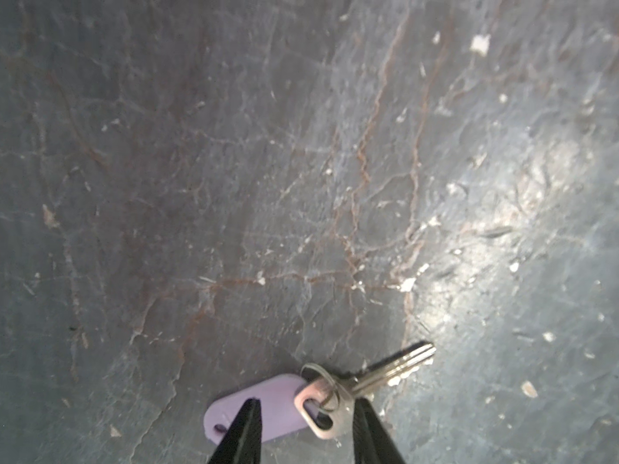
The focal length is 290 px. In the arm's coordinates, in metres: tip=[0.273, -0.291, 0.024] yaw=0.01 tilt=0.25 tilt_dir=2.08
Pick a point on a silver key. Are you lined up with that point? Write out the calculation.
Silver key: pixel (324, 400)
Going straight down, the gripper lands at: (307, 387)
Error right in the picture ~ 0.007 m
Error up in the picture ~ -0.005 m
Picture right, in the arm's axes = (cos(yaw), sin(yaw)) = (cos(0.01), sin(0.01)) = (1.000, 0.010)
Picture up, in the arm's axes = (-sin(yaw), cos(yaw)) = (-0.010, 1.000)
Move = error right * picture right + error up * picture up = 0.007 * (1.000, 0.010) + (-0.005) * (-0.010, 1.000) = (0.007, -0.005) m
Goal = tip + move = (0.273, -0.291) + (0.007, -0.005) = (0.280, -0.296) m
Length of the move = sqrt(0.007**2 + (-0.005)**2) = 0.009 m
Lined up (within 0.02 m)? 0.009 < 0.02, so yes
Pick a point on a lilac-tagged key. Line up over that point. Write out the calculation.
Lilac-tagged key: pixel (275, 393)
Going straight down, the gripper lands at: (307, 387)
Error right in the picture ~ -0.012 m
Error up in the picture ~ -0.004 m
Picture right, in the arm's axes = (cos(yaw), sin(yaw)) = (cos(0.01), sin(0.01)) = (1.000, 0.010)
Picture up, in the arm's axes = (-sin(yaw), cos(yaw)) = (-0.010, 1.000)
Move = error right * picture right + error up * picture up = -0.012 * (1.000, 0.010) + (-0.004) * (-0.010, 1.000) = (-0.012, -0.004) m
Goal = tip + move = (0.273, -0.291) + (-0.012, -0.004) = (0.261, -0.295) m
Length of the move = sqrt((-0.012)**2 + (-0.004)**2) = 0.013 m
Lined up to begin with (within 0.02 m)? 0.013 < 0.02, so yes
